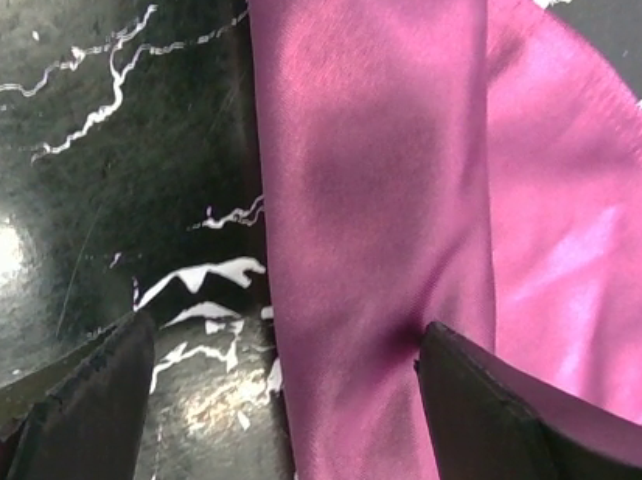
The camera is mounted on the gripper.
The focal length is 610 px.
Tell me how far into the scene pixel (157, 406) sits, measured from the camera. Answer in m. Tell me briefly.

The camera is separated from pixel (157, 406) by 0.164 metres.

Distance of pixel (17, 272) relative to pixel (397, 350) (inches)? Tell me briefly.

From pixel (397, 350) to pixel (17, 272) it is 3.8 inches.

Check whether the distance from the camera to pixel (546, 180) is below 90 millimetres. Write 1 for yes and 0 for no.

0

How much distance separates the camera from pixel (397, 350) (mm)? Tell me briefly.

In camera coordinates, pixel (397, 350) has a depth of 153 millimetres.

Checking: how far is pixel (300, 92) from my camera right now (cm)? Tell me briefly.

Along the camera's viewing axis, pixel (300, 92) is 13.6 centimetres out.

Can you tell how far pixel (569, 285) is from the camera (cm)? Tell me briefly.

Pixel (569, 285) lies at roughly 19.5 centimetres from the camera.

